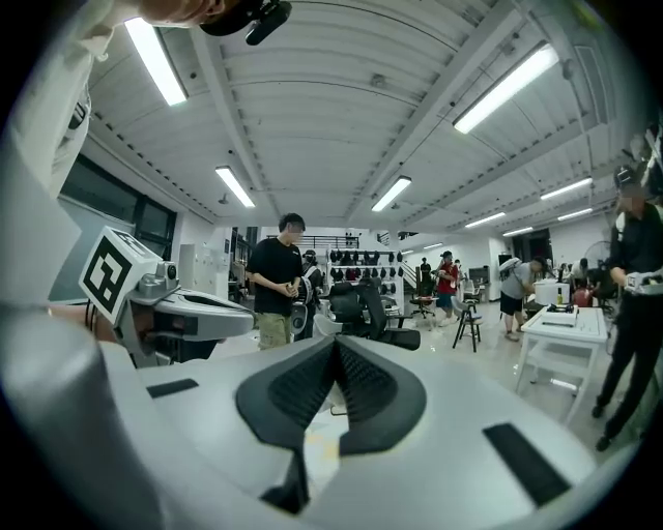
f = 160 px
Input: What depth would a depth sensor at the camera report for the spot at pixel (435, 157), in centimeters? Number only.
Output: 189
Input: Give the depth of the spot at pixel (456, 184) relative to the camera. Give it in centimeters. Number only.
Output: 250
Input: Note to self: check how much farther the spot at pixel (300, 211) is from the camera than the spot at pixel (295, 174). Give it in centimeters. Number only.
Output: 158
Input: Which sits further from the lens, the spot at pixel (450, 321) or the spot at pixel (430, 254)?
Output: spot at pixel (430, 254)
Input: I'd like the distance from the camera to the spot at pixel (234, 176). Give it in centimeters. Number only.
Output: 175
